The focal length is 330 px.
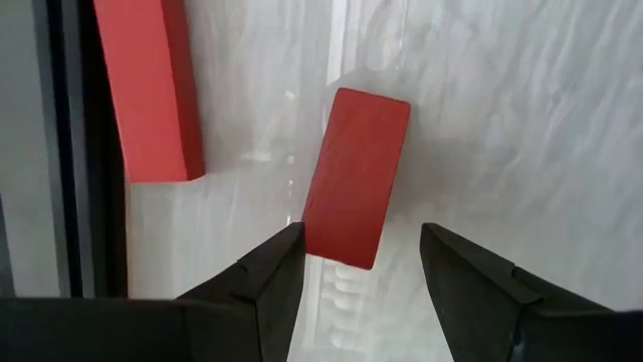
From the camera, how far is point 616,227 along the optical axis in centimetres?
12.5

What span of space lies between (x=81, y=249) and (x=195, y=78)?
96mm

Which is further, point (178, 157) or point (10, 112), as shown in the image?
point (10, 112)

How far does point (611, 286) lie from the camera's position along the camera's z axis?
0.429ft

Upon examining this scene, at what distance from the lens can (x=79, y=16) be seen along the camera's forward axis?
12.5cm

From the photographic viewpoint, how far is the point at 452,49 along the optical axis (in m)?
0.12

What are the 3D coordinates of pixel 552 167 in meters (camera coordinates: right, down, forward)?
(0.088, -0.006, 0.124)

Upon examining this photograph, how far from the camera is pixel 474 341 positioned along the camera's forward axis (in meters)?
0.07

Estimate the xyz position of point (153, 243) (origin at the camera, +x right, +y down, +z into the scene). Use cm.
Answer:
(-8.4, 2.9, 15.9)

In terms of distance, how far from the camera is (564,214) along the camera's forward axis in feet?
0.42

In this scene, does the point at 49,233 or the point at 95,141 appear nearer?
the point at 95,141

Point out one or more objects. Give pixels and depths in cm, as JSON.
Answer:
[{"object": "red block", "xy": [356, 176], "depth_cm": 11.4}]

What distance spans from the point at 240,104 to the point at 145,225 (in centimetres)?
7.7

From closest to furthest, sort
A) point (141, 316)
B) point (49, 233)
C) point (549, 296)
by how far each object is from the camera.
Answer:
point (141, 316) < point (549, 296) < point (49, 233)

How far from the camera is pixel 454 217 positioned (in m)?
0.13

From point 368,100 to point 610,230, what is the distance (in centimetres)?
10.8

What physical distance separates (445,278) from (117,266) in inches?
6.14

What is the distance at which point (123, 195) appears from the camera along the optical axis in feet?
0.51
